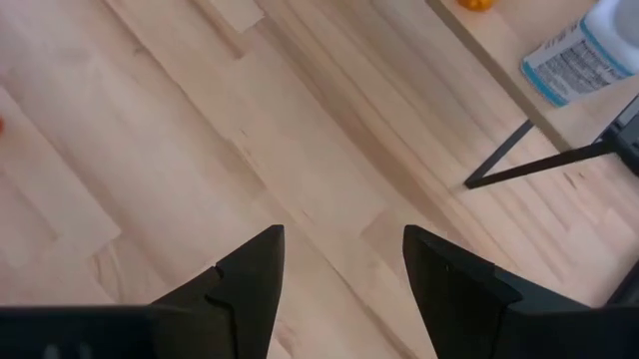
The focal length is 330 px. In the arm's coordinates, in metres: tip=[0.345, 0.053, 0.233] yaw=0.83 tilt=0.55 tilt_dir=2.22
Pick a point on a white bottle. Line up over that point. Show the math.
White bottle: at (589, 58)
Spot straight below the gripper: (301, 240)
Error right in the picture ≈ 0.174 m
Error up in the picture ≈ 0.116 m
Picture right, in the arm's axes = (cos(yaw), sin(yaw)) = (cos(0.83), sin(0.83)) = (0.675, 0.738)
Picture up, in the arm's axes = (-sin(yaw), cos(yaw)) = (-0.738, 0.675)
Move = error right * picture right + error up * picture up = 0.174 * (0.675, 0.738) + 0.116 * (-0.738, 0.675) = (0.032, 0.207) m
Goal = tip + move = (0.345, 0.053) + (0.032, 0.207) = (0.377, 0.260) m
Distance to move = sqrt(0.032^2 + 0.207^2) = 0.209 m
Lined up before moving (within 0.02 m)? 0.209 >= 0.02, so no
